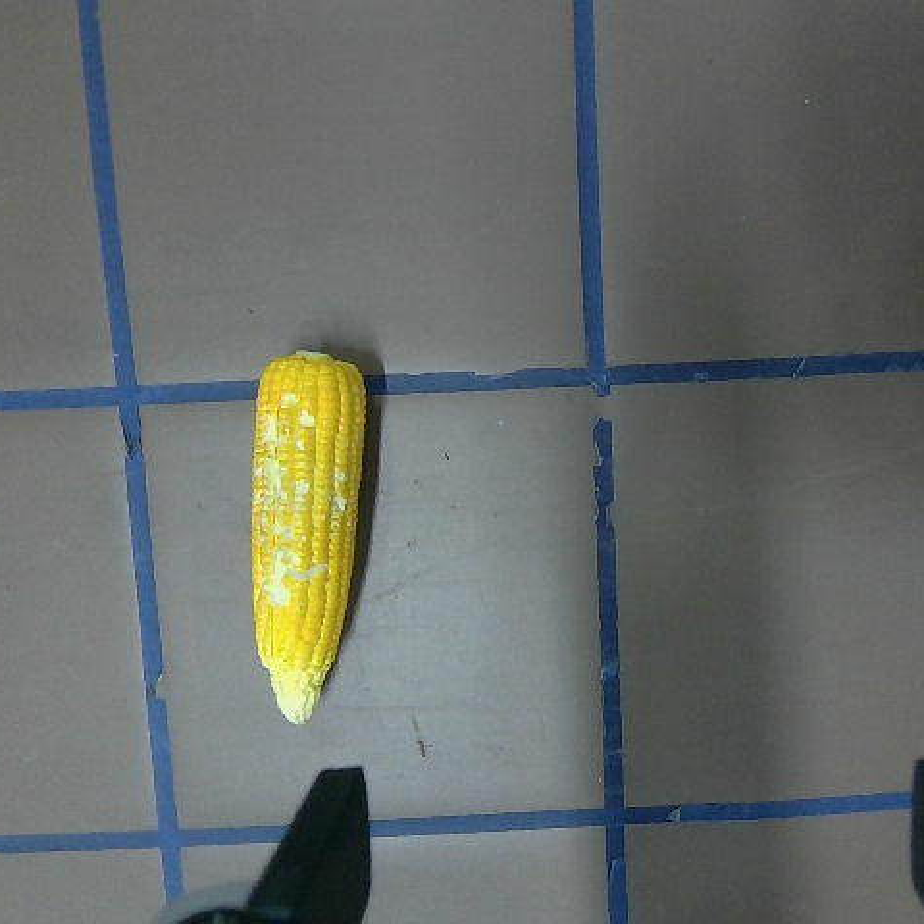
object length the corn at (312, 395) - 0.183 m
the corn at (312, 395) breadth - 0.046 m
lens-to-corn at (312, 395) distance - 0.407 m
